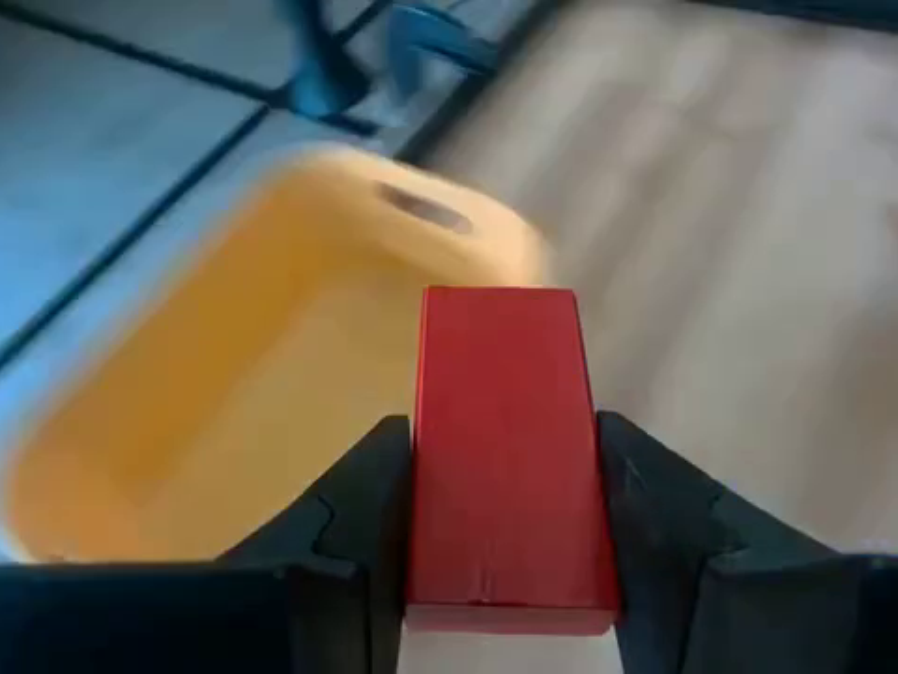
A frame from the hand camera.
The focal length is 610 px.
### Which direction must the yellow bin at <214, 392> be moved, horizontally, to be centred in the photograph?
right

### Toward the yellow bin at <214, 392>: must the smooth red rectangular block at <506, 450> shift left or right in the frame?
left

### The yellow bin at <214, 392> is fixed in place. Closer to the camera or farther from it: which way does the smooth red rectangular block at <506, 450> have to go to reach it?
farther

### Is a finger opening of 6 cm wide enough for the smooth red rectangular block at <506, 450>?
yes

